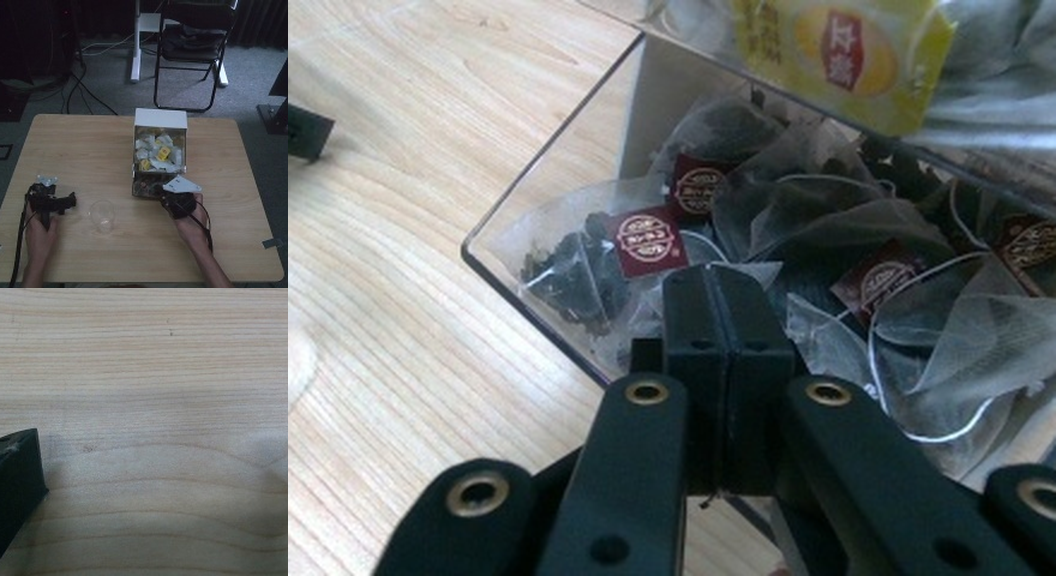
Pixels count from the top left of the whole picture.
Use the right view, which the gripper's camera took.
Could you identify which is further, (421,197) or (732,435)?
(421,197)

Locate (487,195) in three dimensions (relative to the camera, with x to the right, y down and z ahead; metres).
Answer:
(-0.093, -0.047, 0.262)

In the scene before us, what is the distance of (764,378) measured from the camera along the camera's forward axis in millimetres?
81

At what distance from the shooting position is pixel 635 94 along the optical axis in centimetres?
15.5

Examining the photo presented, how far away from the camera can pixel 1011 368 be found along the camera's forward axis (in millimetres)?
107

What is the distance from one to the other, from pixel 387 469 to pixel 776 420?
0.150 meters

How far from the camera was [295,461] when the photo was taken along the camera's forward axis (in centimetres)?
17.0

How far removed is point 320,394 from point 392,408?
0.028m

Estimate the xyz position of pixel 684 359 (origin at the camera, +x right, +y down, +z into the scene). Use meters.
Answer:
(0.002, 0.011, 0.080)

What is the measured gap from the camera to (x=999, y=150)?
70 mm

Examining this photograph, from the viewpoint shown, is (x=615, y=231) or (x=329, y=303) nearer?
(x=615, y=231)

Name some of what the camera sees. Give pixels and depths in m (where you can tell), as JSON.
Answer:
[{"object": "pyramid tea bags", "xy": [915, 325], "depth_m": 0.122}, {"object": "clear tea-bag box", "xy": [543, 294]}, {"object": "yellow-labelled sachet", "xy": [853, 46], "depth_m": 0.072}]

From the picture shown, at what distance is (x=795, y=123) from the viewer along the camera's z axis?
145mm

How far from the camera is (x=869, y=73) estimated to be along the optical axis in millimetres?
74

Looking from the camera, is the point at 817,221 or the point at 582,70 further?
the point at 582,70

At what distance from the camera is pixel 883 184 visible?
0.444ft

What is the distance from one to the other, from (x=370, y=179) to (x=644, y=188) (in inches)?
7.34
